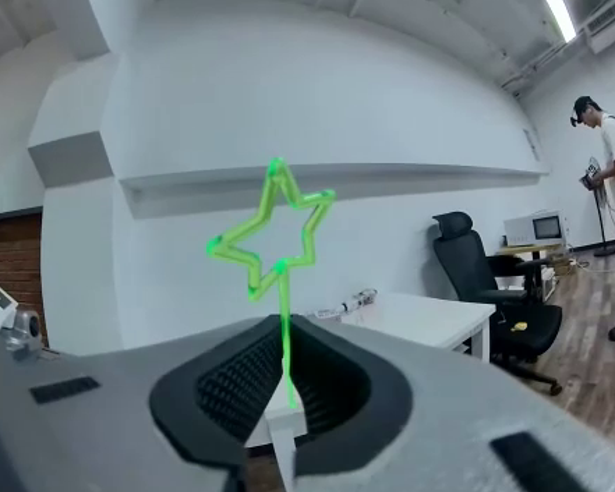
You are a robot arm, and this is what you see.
please estimate depth for the spot at pixel (134, 128)
Reply in plain English.
The camera is 71.9 cm from the spot at pixel (134, 128).
How much distance separates the camera from the spot at pixel (197, 126)? Reply in plain English.
Approximately 82.5 cm.
Checking: how far is the star from my camera right now? Reply in plain English.
Around 107.3 cm.
